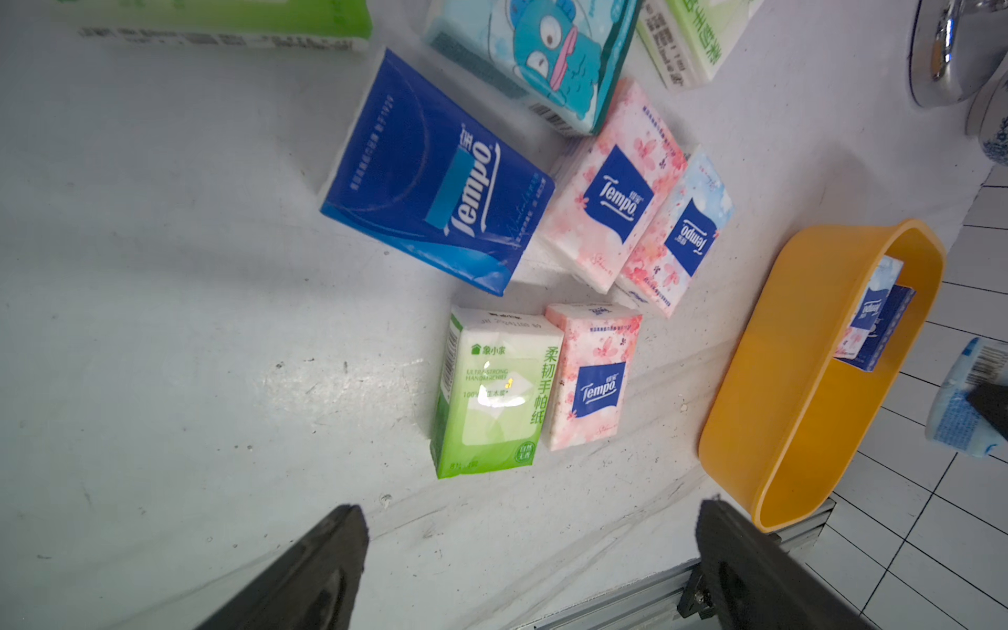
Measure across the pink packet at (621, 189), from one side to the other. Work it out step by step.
Actual size ≈ 5.1 cm
Edges: (564, 153), (657, 212)
Size in pixels = sqrt((657 - 564)^2 + (212 - 153)^2) = 110 px
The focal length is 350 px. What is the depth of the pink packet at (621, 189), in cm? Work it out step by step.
Distance from the camera = focal length * actual size / size in pixels = 350 * 5.1 / 110 = 16.2 cm
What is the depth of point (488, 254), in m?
0.139
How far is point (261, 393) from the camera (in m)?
0.144
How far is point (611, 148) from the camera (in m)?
0.147
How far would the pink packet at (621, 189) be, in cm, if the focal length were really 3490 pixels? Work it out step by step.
Distance from the camera = focal length * actual size / size in pixels = 3490 * 5.1 / 110 = 161.8 cm
